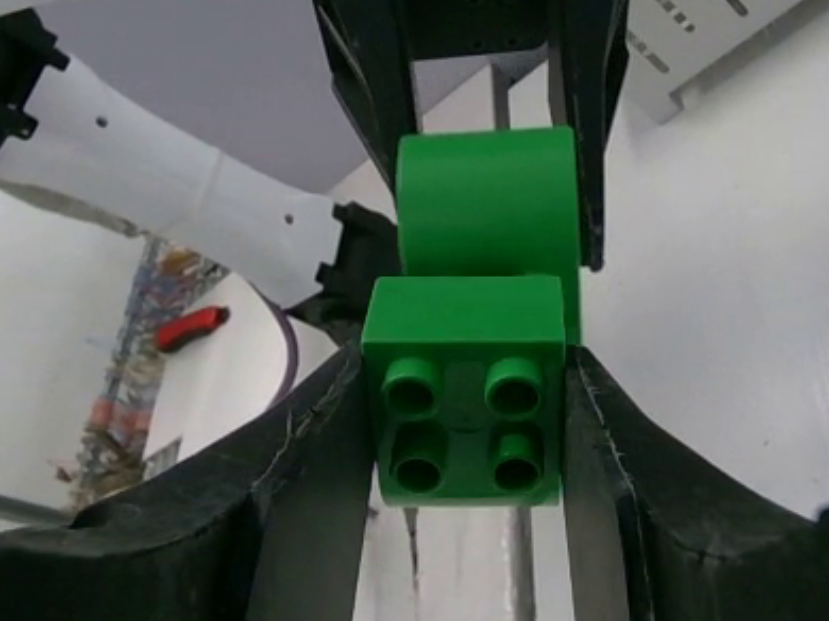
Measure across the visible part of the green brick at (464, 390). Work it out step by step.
True span ≈ 3.9 cm
Edge pixels: (464, 277), (464, 505)
Span in pixels = 505 − 277 = 228 px
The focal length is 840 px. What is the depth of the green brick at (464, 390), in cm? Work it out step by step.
Distance = focal length × true span ÷ span in pixels = 840 × 3.9 ÷ 228 = 14.4 cm
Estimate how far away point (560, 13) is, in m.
0.181
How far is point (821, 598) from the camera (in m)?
0.034
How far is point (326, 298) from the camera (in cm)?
53.9
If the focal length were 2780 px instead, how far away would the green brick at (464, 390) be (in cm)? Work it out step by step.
Distance = focal length × true span ÷ span in pixels = 2780 × 3.9 ÷ 228 = 47.6 cm
